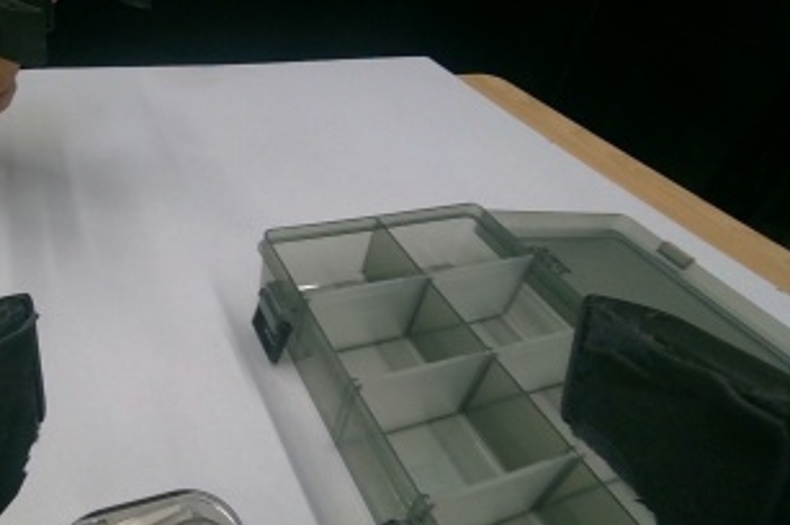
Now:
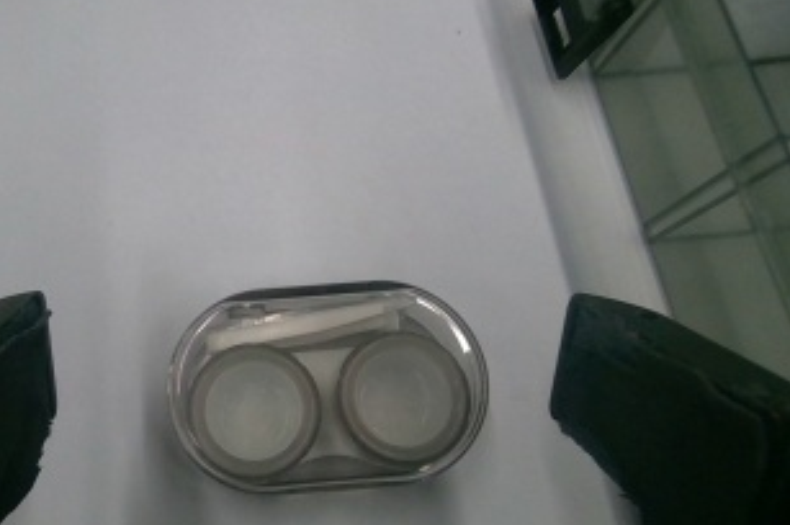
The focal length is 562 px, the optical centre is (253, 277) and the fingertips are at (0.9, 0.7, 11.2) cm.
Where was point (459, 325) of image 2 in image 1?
[227, 509]
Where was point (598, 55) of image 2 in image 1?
[290, 349]
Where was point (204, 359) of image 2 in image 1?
out of view
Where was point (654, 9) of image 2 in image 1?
[302, 327]
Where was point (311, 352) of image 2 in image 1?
out of view
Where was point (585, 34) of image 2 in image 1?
[276, 340]
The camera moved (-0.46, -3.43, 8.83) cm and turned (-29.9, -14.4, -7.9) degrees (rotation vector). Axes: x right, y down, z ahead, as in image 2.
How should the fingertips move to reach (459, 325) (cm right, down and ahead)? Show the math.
In image 1: (227, 509)
Lens distortion: small
Corrected for the turn = (227, 509) rotated by (29.9, 14.4, 7.9) degrees = (359, 208)
Shift in y = 208 - 325 = -117 px
Pixels from centre = 208 - 277 = -69 px
Depth = (focal length * move down - pixels from centre * move ahead) / shift = (562 * (-3.43) - (-69) * 8.83) / (-117) = (-1927.66 - (-609.27)) / (-117) = -1318.39 / (-117) = 11.3 cm
Right of the camera = (x - centre x) * depth / focal length = (459 - 253) * 11.3 / 562 = 4.1 cm
Down from the camera = (y - centre y) * depth / focal length = (325 - 277) * 11.3 / 562 = 1.0 cm
From the fingertips = (right, down, depth) - fingertips = (4.1, 1.0, 11.3) - (0.9, 0.7, 11.2) = (3.2, 0.3, 0.1) cm
Is that point where the fingertips would close? maybe
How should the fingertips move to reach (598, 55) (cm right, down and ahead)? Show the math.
In image 1: (290, 349)
Lens distortion: small
Corrected for the turn = (290, 349) rotated by (29.9, 14.4, 7.9) degrees = (459, 54)
Shift in x = 459 - 598 = -139 px
Pixels from centre = 459 - 253 = 206 px
Depth = (focal length * move right - pixels from centre * move ahead) / shift = (562 * (-0.46) - 206 * 8.83) / (-139) = (-258.52 - 1818.98) / (-139) = -2077.5 / (-139) = 14.9 cm
Right of the camera = (x - centre x) * depth / focal length = (598 - 253) * 14.9 / 562 = 9.1 cm
Down from the camera = (y - centre y) * depth / focal length = (55 - 277) * 14.9 / 562 = -5.9 cm
From the fingertips = (right, down, depth) - fingertips = (9.1, -5.9, 14.9) - (0.9, 0.7, 11.2) = (8.2, -6.6, 3.7) cm
Is that point where the fingertips would close? no
